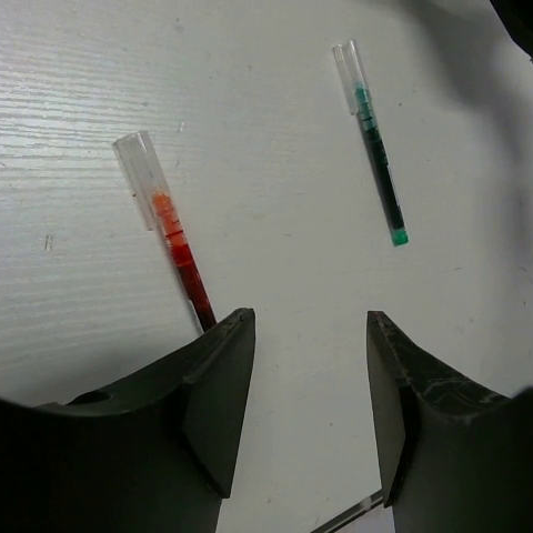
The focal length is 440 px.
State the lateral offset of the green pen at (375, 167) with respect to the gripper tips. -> It's 4.0 centimetres right.
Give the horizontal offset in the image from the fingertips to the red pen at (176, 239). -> Just about 6.8 centimetres left.
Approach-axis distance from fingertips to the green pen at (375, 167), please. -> 16.8 centimetres ahead.
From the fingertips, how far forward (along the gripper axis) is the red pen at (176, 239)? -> 6.4 centimetres.
